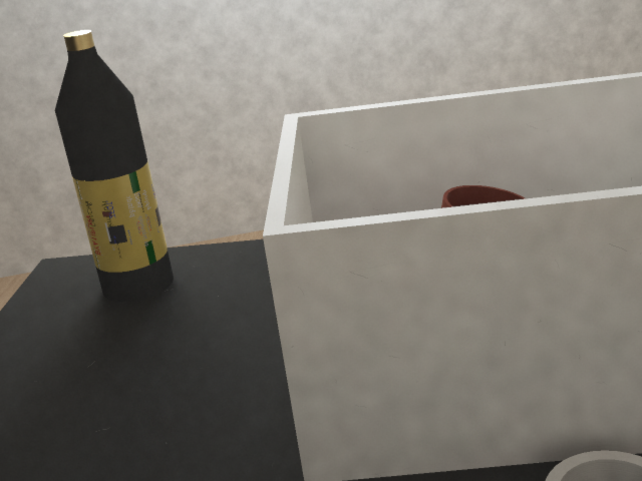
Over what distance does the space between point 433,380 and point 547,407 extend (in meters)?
0.09

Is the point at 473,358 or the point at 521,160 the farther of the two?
the point at 521,160

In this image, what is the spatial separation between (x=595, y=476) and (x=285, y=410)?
0.28 meters

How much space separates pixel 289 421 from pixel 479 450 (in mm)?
180

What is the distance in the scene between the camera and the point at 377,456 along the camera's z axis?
672 millimetres

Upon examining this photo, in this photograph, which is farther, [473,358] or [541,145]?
[541,145]

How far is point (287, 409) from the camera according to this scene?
78.0 cm

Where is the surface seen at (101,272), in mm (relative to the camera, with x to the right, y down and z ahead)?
(-261, 38, 1017)

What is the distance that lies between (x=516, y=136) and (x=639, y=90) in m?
0.13

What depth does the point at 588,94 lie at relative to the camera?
840mm

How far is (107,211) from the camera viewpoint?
97.2cm

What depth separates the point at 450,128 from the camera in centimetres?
85.7

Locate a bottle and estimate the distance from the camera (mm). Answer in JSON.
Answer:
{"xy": [111, 175], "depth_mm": 956}

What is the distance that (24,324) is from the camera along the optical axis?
1001mm

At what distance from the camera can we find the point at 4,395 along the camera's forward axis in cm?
86.4

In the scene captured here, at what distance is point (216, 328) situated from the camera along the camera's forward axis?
0.93 metres

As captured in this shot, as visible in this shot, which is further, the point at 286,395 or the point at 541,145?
the point at 541,145

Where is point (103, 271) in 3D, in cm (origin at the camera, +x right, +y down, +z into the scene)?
(-25.7, 3.6, 101.2)
